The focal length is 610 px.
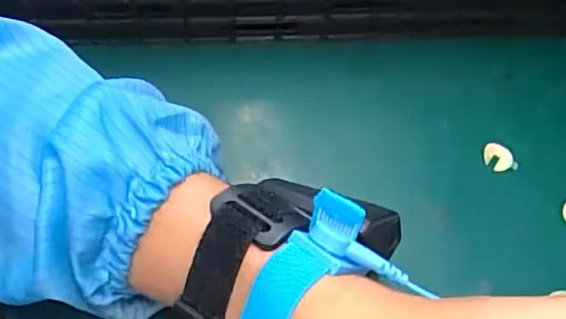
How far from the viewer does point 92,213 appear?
23.9 cm

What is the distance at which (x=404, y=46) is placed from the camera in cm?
39.7

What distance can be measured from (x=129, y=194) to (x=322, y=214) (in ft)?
0.26

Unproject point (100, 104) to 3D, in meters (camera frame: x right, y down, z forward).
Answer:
(-0.076, -0.023, 0.256)

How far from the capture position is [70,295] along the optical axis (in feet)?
0.83

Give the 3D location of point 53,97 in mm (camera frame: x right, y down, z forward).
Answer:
(-103, -27, 274)

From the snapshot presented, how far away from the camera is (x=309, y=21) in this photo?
1.300 ft

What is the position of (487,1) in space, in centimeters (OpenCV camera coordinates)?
(12.9, -9.9, 39.2)

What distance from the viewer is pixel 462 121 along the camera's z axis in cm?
36.9

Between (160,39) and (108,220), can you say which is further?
(160,39)

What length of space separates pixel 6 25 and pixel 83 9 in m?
0.08

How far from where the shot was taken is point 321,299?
0.689 feet

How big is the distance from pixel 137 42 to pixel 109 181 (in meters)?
0.17

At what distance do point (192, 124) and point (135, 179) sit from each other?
44 mm

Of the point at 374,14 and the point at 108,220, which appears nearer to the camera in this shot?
the point at 108,220

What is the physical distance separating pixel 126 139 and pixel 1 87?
2.86 inches

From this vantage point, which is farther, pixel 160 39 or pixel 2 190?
pixel 160 39

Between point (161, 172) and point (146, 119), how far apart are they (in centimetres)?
2.6

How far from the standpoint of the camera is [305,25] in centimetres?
39.7

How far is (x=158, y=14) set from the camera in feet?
1.26

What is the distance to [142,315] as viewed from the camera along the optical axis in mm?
279
